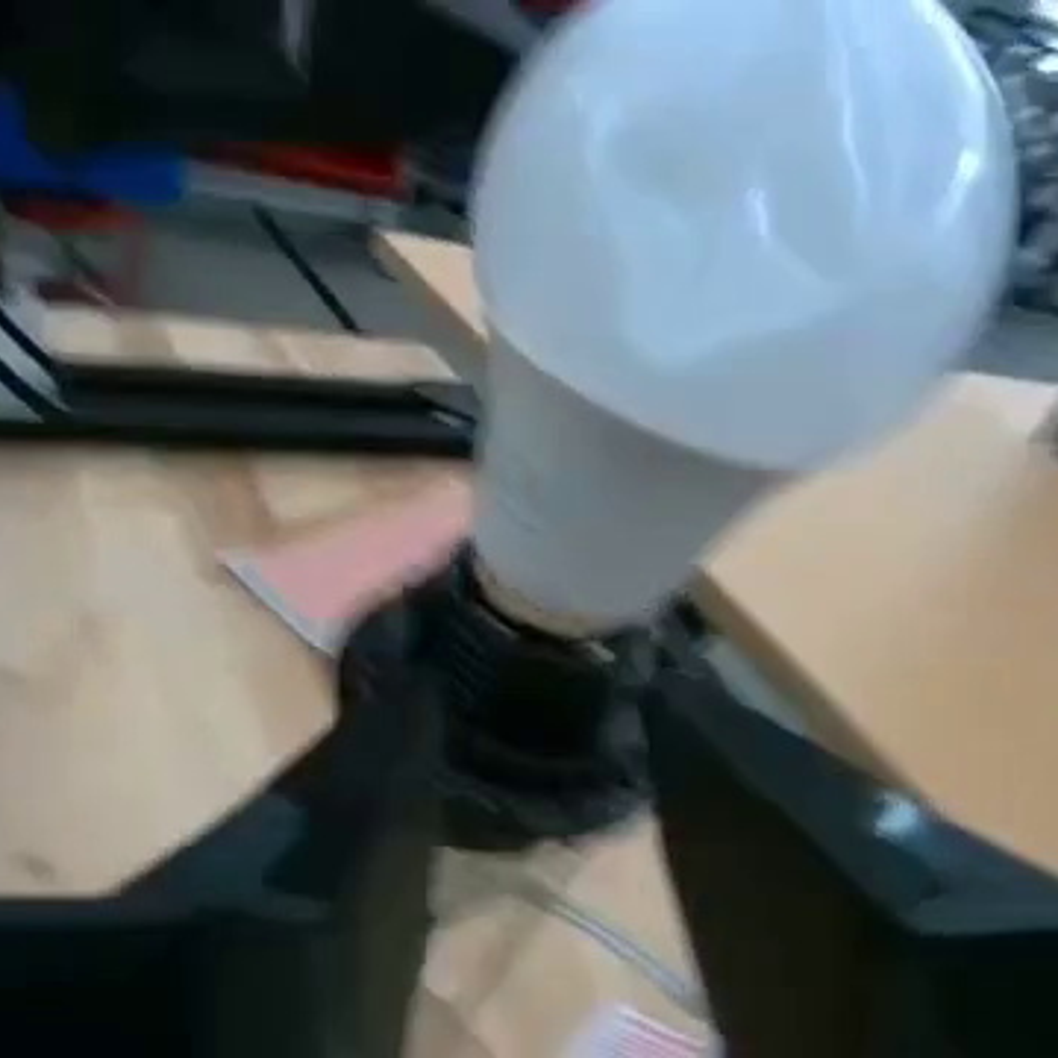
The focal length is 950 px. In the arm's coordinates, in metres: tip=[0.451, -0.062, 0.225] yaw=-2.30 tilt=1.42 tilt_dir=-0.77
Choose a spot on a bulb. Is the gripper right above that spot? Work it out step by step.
Bulb: at (745, 265)
Going straight down, the gripper lands at: (547, 693)
Error right in the image ≈ 0.004 m
Error up in the image ≈ 0.005 m
Image right, in the arm's axes = (cos(yaw), sin(yaw)) = (cos(-2.30), sin(-2.30)) = (-0.666, -0.746)
Image up, in the arm's axes = (-sin(yaw), cos(yaw)) = (0.746, -0.666)
Move = error right · image right + error up · image up = 0.004 · (-0.666, -0.746) + 0.005 · (0.746, -0.666) = (0.001, -0.006) m
Goal = tip + move = (0.451, -0.062) + (0.001, -0.006) = (0.452, -0.068) m
Length of the move = √(0.001² + (-0.006)²) = 0.006 m
Lined up (within 0.02 m)? 0.006 < 0.02, so yes
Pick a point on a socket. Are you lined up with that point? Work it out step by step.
Socket: at (524, 692)
Going straight down, the gripper lands at: (547, 693)
Error right in the image ≈ 0.002 m
Error up in the image ≈ 0.015 m
Image right, in the arm's axes = (cos(yaw), sin(yaw)) = (cos(-2.30), sin(-2.30)) = (-0.666, -0.746)
Image up, in the arm's axes = (-sin(yaw), cos(yaw)) = (0.746, -0.666)
Move = error right · image right + error up · image up = 0.002 · (-0.666, -0.746) + 0.015 · (0.746, -0.666) = (0.010, -0.011) m
Goal = tip + move = (0.451, -0.062) + (0.010, -0.011) = (0.461, -0.073) m
Length of the move = √(0.010² + (-0.011)²) = 0.015 m
Lined up (within 0.02 m)? 0.015 < 0.02, so yes
